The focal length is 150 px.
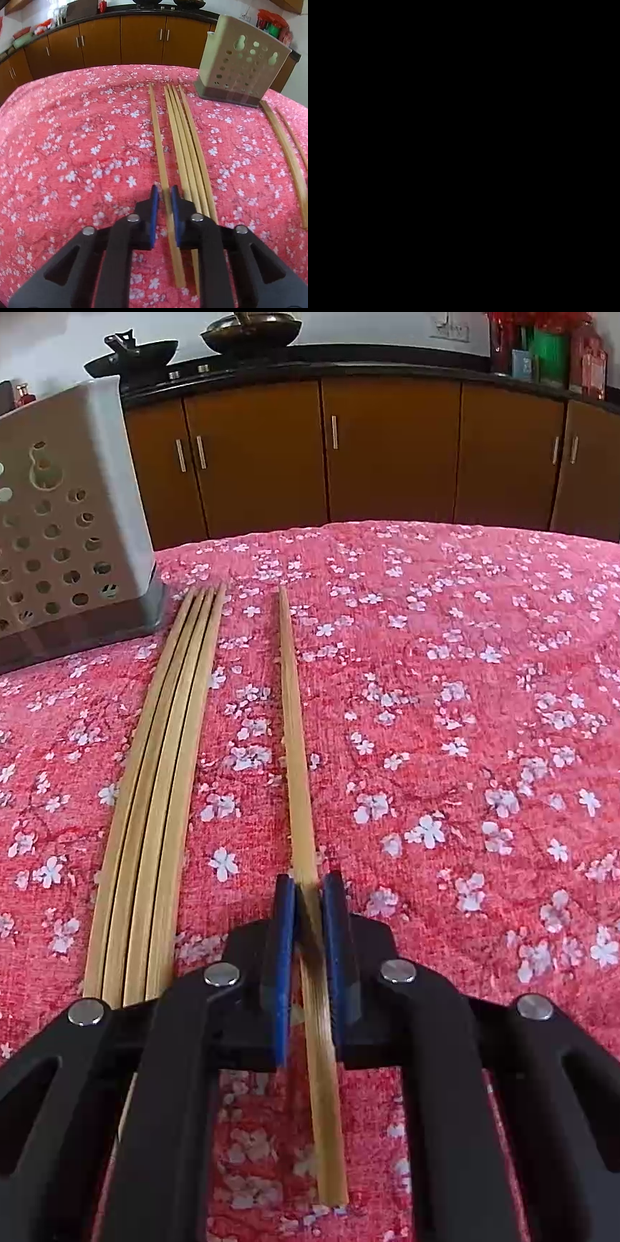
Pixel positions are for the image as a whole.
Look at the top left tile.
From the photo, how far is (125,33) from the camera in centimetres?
89.1

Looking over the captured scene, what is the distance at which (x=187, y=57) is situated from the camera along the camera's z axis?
1094mm

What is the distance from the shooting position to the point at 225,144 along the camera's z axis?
0.530ft

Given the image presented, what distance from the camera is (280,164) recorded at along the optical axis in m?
0.149

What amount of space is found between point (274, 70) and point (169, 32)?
1159mm

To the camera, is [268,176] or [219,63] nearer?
[268,176]

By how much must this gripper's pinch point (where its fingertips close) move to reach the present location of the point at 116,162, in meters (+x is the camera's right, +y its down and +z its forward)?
(-0.047, -0.027, 0.012)

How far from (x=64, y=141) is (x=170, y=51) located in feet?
4.251

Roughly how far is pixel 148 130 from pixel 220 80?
0.137m

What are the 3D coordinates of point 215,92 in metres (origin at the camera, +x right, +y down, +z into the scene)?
(0.097, -0.100, 0.204)

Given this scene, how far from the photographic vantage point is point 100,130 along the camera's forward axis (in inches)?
6.47

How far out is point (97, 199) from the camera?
0.121 meters

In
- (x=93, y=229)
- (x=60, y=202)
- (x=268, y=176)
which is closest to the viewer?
(x=93, y=229)

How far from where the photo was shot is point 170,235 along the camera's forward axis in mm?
107

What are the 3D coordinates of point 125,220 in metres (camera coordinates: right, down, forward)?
(-0.017, 0.038, 0.076)

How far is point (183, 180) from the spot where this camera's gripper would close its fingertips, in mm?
20

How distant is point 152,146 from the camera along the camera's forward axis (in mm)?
155

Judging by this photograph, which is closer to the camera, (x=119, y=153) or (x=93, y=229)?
(x=93, y=229)

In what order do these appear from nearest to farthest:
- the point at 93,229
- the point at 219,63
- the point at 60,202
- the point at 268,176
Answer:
the point at 93,229 < the point at 60,202 < the point at 268,176 < the point at 219,63

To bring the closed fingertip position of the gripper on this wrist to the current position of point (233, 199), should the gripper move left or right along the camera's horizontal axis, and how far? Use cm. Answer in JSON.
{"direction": "right", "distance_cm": 6.9}

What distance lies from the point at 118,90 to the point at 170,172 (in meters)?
0.155

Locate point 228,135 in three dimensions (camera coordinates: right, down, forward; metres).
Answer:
(0.096, -0.025, 0.170)

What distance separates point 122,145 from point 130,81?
0.433 ft

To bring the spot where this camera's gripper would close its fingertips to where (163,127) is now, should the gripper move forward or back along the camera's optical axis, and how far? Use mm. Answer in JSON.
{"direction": "forward", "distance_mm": 41}

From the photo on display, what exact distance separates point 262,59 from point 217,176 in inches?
7.37

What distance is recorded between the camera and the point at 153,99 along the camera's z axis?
19.8 cm

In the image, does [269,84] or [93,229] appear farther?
[269,84]
